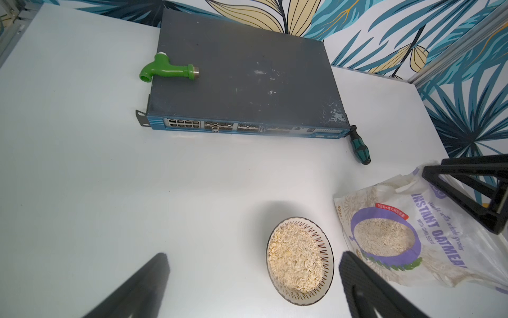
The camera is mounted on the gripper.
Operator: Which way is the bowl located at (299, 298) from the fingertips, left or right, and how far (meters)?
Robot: 0.068 meters right, roughly.
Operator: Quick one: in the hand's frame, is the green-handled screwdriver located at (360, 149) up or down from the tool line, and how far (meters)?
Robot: It's 0.092 meters down in the gripper's frame.
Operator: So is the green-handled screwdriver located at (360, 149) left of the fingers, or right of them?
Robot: That's right.
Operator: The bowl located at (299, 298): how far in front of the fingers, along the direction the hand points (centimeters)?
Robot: 8.5 centimeters from the fingertips.
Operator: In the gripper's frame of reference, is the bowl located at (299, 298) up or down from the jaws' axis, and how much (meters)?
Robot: Move the gripper 0.205 meters down.
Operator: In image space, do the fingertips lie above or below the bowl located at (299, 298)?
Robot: The fingertips appear above the bowl located at (299, 298) in the photo.
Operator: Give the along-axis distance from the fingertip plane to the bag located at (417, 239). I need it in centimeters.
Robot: Approximately 11.7 centimeters.
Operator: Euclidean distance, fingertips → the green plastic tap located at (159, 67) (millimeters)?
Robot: 363 millimeters.
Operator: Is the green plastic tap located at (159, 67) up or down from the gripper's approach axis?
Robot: You'd move up.
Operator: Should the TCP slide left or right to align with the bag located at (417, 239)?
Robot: The answer is right.
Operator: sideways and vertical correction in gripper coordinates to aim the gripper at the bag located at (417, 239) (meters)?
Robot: It's 0.237 meters right and 0.126 meters down.
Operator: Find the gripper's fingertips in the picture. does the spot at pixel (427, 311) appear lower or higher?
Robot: In the picture, the spot at pixel (427, 311) appears lower than the gripper's fingertips.
